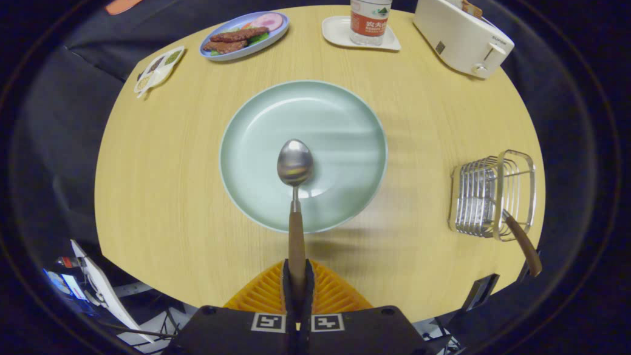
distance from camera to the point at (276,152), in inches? around 9 in
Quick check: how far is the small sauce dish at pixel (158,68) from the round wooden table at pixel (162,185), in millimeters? around 378 mm
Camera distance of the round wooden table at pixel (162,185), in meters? around 0.25 m
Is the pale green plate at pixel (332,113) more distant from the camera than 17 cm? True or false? true
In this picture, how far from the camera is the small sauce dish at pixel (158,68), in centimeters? around 29 cm
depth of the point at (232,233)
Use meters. around 0.23 m
